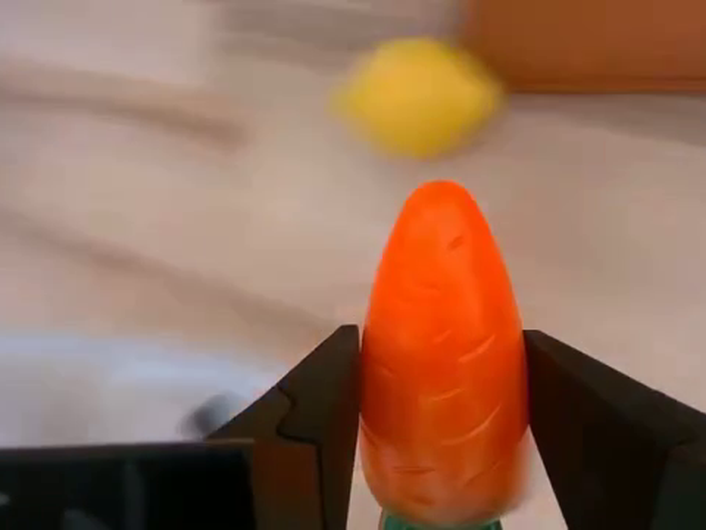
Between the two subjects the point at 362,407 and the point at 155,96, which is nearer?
the point at 362,407

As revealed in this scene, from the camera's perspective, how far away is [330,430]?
67 mm

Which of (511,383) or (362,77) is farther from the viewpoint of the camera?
(362,77)

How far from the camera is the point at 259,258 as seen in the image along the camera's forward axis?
24.4 cm

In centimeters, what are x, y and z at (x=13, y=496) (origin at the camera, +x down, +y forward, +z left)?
(1.7, 3.8, 2.5)

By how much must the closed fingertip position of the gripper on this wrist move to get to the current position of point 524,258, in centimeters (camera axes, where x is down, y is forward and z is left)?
(-2.2, 8.7, -5.2)

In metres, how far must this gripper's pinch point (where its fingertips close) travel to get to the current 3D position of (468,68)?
0.112

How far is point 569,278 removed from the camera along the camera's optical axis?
0.620 ft

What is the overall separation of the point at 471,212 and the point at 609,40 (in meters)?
0.114

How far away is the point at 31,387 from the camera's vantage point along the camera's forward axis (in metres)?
0.322

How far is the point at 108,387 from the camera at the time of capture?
0.968 ft

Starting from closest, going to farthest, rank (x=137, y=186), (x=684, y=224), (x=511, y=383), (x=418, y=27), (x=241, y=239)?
1. (x=511, y=383)
2. (x=684, y=224)
3. (x=418, y=27)
4. (x=241, y=239)
5. (x=137, y=186)

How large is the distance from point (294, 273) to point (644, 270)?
15.4 cm

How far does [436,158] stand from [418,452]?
141 millimetres

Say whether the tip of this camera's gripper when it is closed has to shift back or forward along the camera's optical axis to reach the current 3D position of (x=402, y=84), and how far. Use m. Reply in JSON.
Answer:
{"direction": "forward", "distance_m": 0.060}

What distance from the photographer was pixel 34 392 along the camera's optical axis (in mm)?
322

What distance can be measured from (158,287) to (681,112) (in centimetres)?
26.0

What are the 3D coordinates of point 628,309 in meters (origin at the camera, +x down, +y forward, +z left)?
(0.018, 0.182, -0.111)

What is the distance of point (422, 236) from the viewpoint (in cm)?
10.1

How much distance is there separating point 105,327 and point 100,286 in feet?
0.080

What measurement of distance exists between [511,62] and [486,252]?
0.111 m

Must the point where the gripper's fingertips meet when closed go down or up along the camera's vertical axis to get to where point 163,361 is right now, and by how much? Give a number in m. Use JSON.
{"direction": "down", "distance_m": 0.034}

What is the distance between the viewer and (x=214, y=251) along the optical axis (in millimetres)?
253

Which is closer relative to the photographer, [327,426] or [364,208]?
[327,426]

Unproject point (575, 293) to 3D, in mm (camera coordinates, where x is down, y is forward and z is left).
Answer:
(12, 189, -92)

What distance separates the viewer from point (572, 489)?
80 millimetres

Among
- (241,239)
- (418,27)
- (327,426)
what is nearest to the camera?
(327,426)
